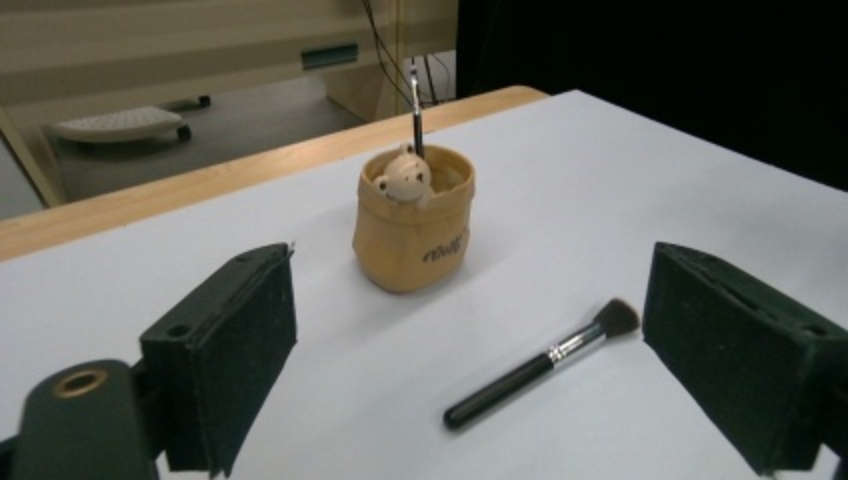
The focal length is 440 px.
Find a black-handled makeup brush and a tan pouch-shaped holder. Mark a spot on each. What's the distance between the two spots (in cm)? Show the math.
Black-handled makeup brush: at (617, 319), depth: about 27.8 cm
Tan pouch-shaped holder: at (411, 239), depth: about 27.5 cm
Gap across the image: about 14.2 cm
Depth gap = 27.8 - 27.5 = 0.3 cm
Total distance = sqrt(gap across the image^2 + depth gap^2) = sqrt(14.2^2 + 0.3^2) = 14.2 cm
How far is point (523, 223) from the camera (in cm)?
37.9
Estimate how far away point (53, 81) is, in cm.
108.5
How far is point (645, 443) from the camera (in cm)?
22.9
